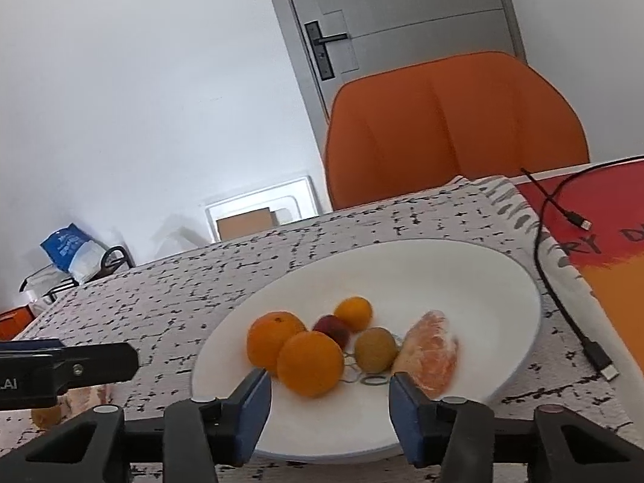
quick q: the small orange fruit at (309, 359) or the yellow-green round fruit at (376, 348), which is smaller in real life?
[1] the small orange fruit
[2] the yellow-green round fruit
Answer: 2
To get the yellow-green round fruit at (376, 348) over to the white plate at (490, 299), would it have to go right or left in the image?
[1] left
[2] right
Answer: 2
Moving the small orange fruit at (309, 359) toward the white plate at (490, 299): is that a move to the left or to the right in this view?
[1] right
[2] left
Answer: 1
